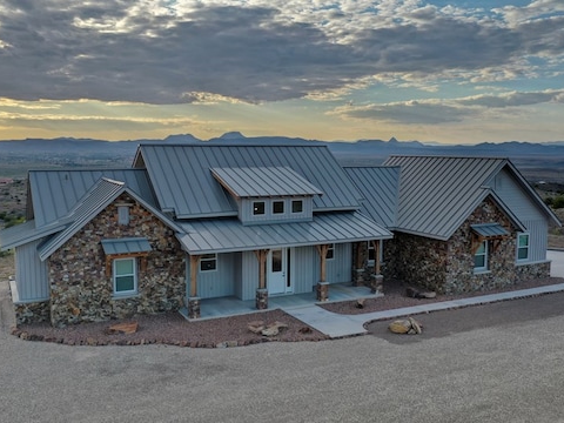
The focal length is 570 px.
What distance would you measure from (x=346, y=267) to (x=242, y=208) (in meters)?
5.29

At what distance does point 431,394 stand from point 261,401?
3687mm

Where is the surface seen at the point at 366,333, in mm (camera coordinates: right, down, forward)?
(2447, 3539, 16527)

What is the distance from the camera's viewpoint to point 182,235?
18092 mm

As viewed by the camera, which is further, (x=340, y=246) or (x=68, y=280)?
(x=340, y=246)

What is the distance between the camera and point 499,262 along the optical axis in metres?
22.5

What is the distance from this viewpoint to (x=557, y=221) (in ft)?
79.9

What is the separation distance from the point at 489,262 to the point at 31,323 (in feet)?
54.1

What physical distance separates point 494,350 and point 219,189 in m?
10.7

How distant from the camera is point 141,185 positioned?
20652 mm

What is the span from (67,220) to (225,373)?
7.75 meters

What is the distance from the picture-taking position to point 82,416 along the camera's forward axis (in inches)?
443

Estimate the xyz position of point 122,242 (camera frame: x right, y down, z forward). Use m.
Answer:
(-4.84, 0.95, 17.46)

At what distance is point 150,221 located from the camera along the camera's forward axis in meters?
17.9

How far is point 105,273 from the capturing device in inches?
683

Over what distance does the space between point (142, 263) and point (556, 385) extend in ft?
39.0

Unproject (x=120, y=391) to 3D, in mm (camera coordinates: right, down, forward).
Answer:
(-3496, 3906, 12419)

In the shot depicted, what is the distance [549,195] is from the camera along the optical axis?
6500 centimetres

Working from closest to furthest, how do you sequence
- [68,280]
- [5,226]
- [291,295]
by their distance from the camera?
[68,280] < [291,295] < [5,226]

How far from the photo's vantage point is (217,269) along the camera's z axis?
1977 cm

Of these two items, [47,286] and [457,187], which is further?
[457,187]

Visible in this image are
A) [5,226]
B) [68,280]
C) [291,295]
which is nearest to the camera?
[68,280]
